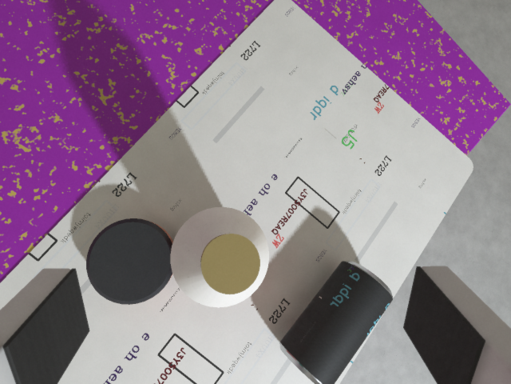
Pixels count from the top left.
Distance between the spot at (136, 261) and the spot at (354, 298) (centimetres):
22 cm
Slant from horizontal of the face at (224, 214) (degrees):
63 deg
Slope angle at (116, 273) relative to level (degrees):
0 deg
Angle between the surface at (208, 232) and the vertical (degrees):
27 deg
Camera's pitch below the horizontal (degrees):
77 deg
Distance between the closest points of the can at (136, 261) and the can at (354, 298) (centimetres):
13 cm
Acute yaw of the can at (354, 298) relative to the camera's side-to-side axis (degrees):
48 deg
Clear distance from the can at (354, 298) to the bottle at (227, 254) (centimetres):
9 cm
